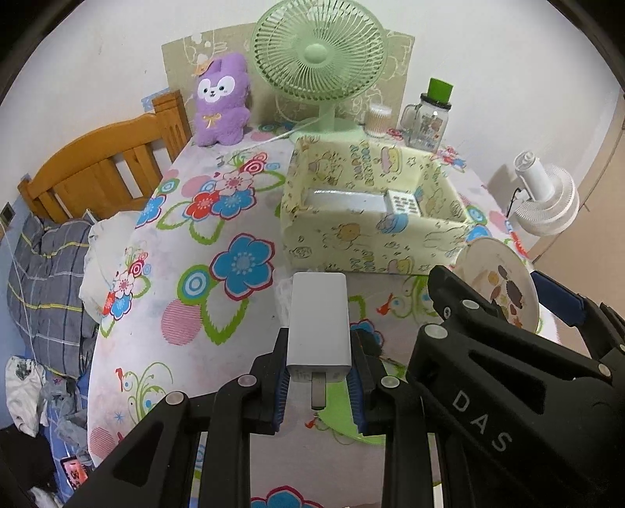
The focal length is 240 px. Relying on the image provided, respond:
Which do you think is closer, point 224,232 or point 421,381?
point 421,381

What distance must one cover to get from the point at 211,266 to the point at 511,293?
1.011ft

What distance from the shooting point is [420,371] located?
2.46 inches

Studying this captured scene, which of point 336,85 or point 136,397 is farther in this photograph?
point 336,85

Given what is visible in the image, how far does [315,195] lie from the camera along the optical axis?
0.343 metres

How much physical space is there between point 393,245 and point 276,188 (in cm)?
22.5

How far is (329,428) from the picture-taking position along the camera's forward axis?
195 mm

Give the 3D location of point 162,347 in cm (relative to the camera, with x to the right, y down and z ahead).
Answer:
(-17.6, 8.5, 22.6)

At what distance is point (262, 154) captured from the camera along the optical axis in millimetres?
434

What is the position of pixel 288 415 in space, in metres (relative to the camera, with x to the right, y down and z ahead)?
(-0.026, 0.136, 0.200)

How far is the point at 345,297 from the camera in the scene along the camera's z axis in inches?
4.14

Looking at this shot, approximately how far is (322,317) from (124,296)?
312mm

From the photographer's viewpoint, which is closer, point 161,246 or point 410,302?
point 410,302

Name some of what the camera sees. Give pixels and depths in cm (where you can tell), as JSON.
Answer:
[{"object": "floral tablecloth", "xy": [219, 242], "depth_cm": 30.7}, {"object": "wooden headboard", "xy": [98, 164]}, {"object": "white plug-in charger", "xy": [318, 309], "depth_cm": 10.2}]

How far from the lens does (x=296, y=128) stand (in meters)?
0.476

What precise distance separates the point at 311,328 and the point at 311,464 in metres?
0.176

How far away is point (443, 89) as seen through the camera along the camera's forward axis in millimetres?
332

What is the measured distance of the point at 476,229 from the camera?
34.5cm
